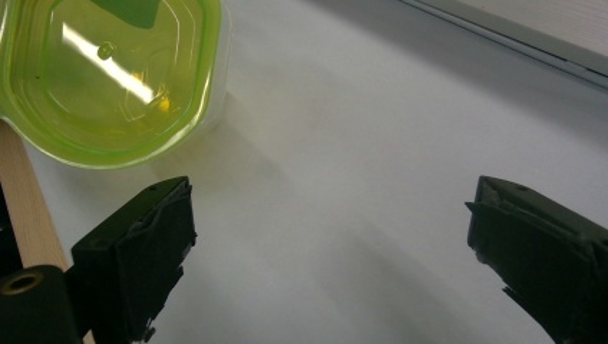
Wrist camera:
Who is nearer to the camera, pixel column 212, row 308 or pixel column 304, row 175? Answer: Pixel column 212, row 308.
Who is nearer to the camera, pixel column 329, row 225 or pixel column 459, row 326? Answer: Pixel column 459, row 326.
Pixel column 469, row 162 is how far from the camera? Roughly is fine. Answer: ~16 cm.
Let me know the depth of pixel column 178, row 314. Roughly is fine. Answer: ~14 cm.
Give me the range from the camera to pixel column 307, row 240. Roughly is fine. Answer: ~15 cm.
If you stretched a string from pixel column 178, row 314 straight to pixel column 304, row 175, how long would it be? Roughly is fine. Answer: ~9 cm.
